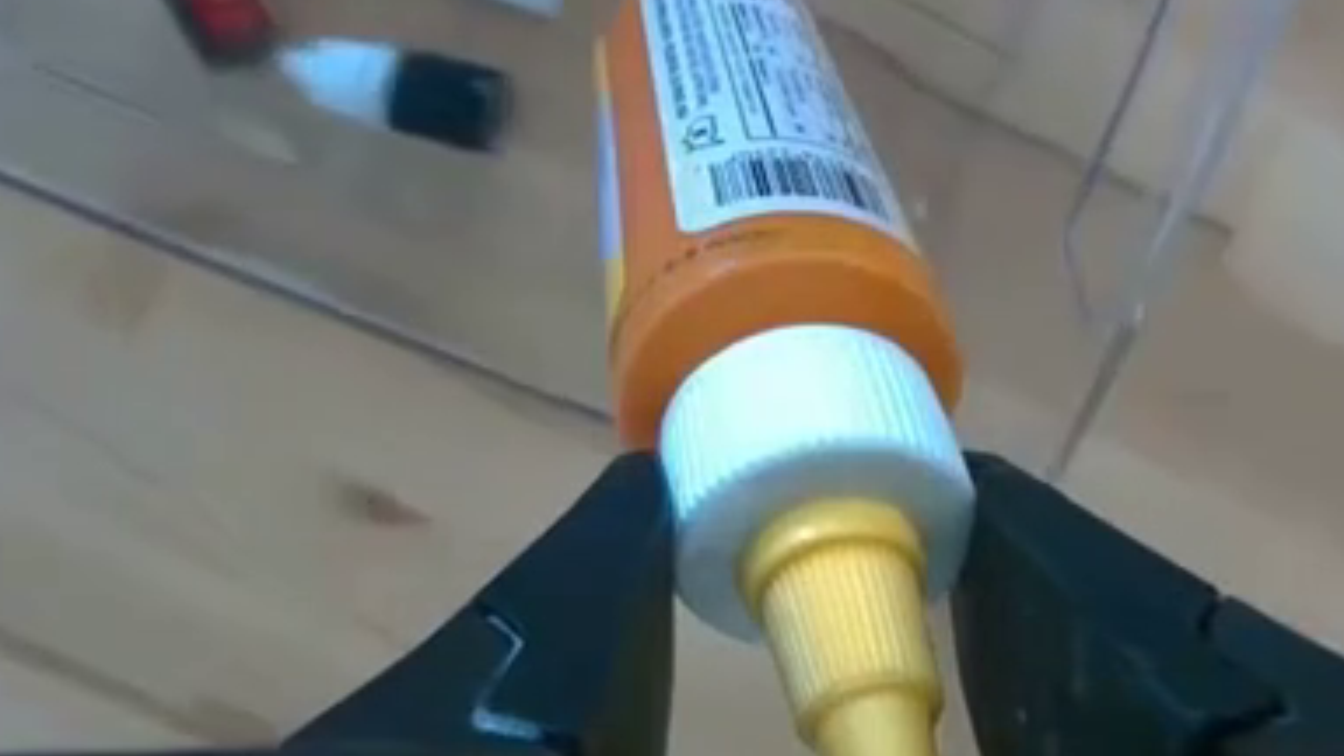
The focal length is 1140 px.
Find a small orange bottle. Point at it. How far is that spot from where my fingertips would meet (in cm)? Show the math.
Where the fingertips would meet: at (839, 522), depth ~ 10.9 cm
Small orange bottle: at (782, 344), depth ~ 10.0 cm
Ahead = object depth - fingertip depth = 10.0 - 10.9 = -0.9 cm
Right of the fingertips ~ -0.6 cm
Down from the fingertips ~ -1.7 cm
Distance = sqrt(ahead**2 + right**2 + down**2) = sqrt((-0.9)**2 + (-0.6)**2 + (-1.7)**2) = 2.0 cm
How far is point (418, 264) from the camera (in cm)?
26.7
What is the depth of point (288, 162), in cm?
26.4
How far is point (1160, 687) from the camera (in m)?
0.066
